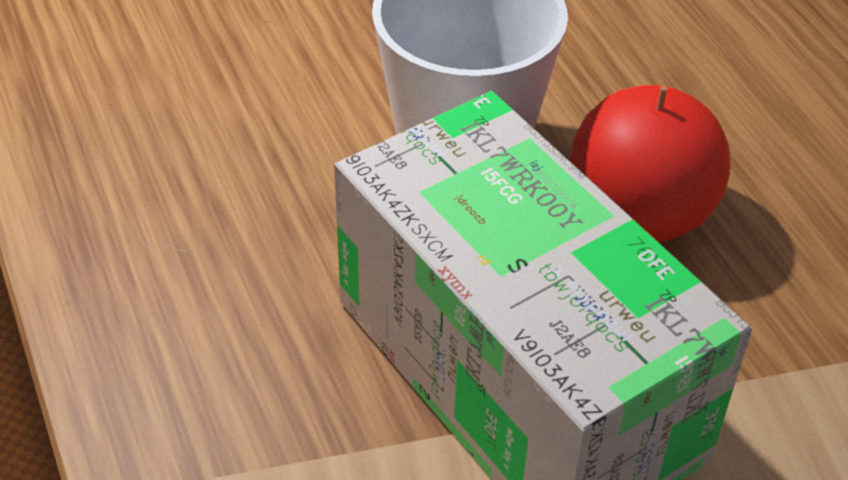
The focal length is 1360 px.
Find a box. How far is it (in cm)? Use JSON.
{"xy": [531, 304], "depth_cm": 41.7}
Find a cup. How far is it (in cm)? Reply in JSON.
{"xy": [467, 47], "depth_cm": 56.2}
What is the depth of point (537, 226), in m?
0.439
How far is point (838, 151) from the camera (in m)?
0.575
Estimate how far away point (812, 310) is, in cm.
51.5
